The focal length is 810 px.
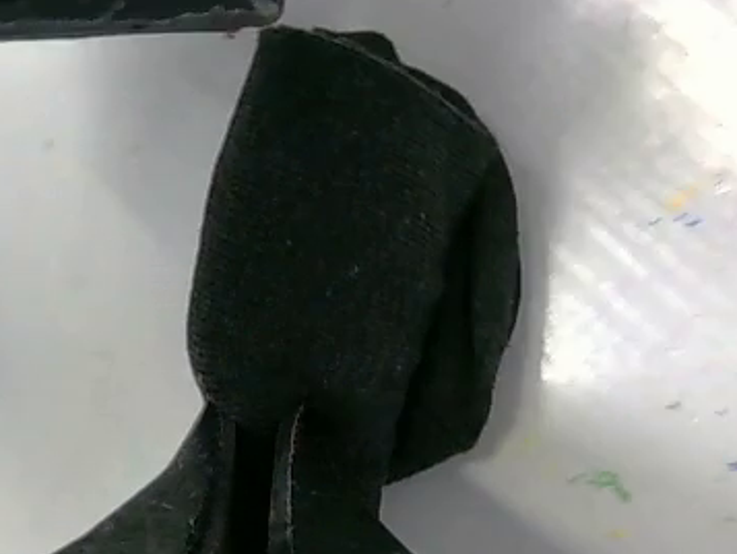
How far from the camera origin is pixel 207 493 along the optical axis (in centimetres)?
9.5

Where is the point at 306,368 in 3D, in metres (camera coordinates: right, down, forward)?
(-0.011, 0.015, 0.133)

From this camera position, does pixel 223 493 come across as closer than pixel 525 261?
Yes

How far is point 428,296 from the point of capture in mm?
141

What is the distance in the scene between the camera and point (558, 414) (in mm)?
152

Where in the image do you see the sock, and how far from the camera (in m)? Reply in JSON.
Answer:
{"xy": [349, 282], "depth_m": 0.135}

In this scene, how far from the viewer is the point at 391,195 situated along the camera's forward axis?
13.6 cm

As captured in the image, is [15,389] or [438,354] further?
[15,389]

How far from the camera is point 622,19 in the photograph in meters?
0.147

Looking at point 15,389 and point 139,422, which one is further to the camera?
point 15,389

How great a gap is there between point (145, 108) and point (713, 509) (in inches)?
6.08

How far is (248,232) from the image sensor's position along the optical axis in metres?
0.131

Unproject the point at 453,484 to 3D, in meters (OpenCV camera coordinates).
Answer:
(0.016, 0.042, 0.161)

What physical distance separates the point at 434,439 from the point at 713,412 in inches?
1.86

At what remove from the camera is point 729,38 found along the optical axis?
5.48 inches

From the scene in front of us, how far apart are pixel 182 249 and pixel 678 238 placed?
112mm

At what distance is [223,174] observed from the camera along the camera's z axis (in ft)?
0.434

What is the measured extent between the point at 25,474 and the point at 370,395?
13.9 cm
